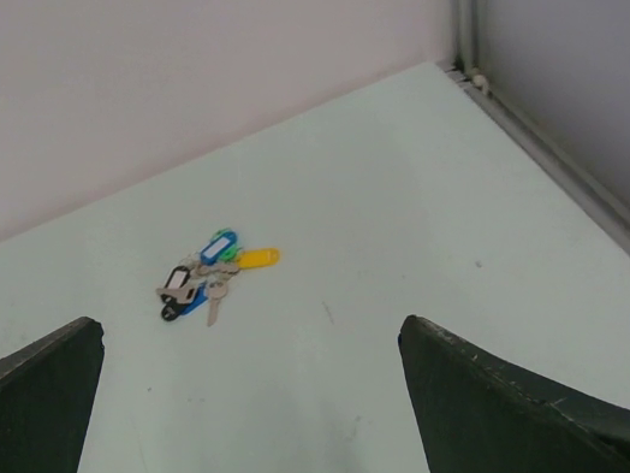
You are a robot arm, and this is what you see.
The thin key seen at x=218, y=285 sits 21.2 inches from the camera.
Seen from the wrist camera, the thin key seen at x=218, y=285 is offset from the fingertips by 1.4 inches left.
